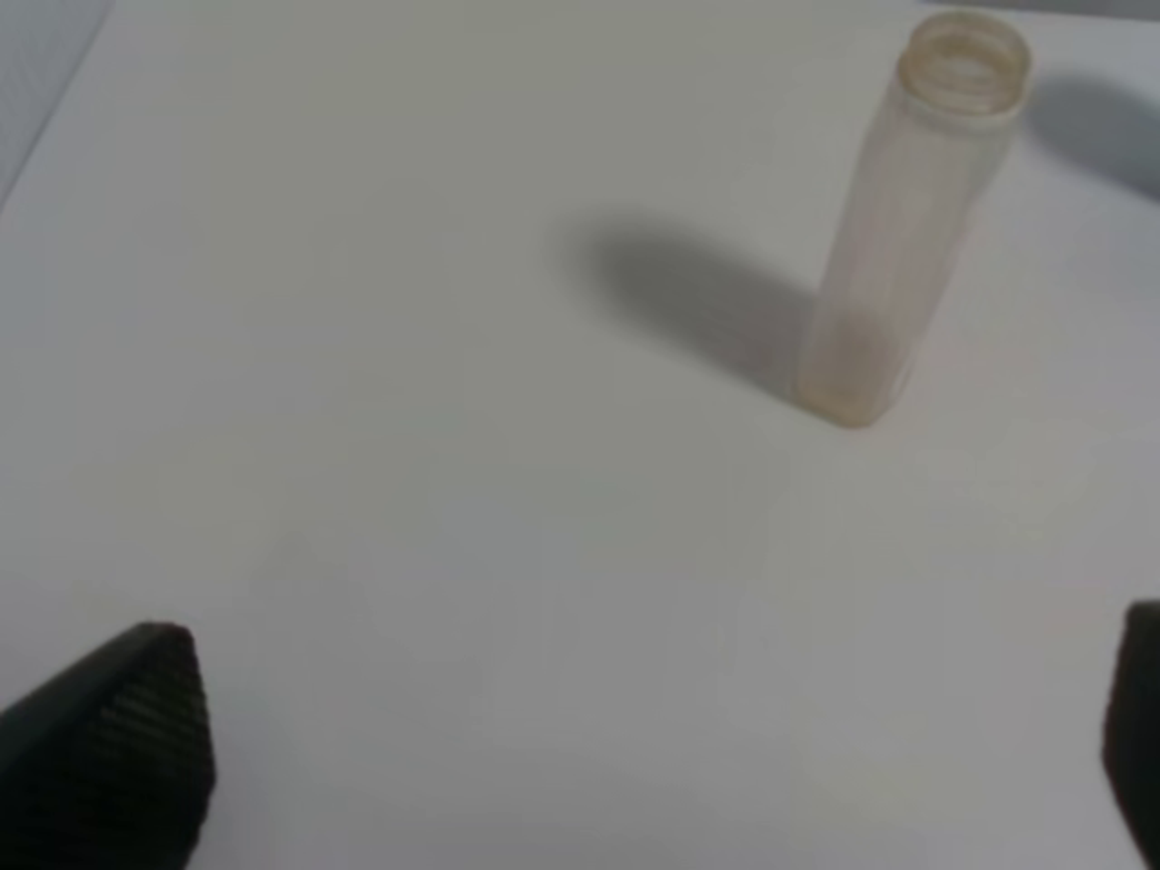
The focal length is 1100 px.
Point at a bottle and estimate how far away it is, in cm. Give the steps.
Pixel: (936, 144)
Edges: (850, 192), (959, 238)
Apparent span = √((959 − 850)² + (238 − 192)²) = 118 px
Physical span ≈ 3.7 cm
Distance = focal length × physical span / apparent span = 1100 × 3.7 / 118 = 34.5 cm
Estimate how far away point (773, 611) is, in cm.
37.3
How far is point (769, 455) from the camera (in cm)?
41.2
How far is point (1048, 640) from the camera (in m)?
0.369
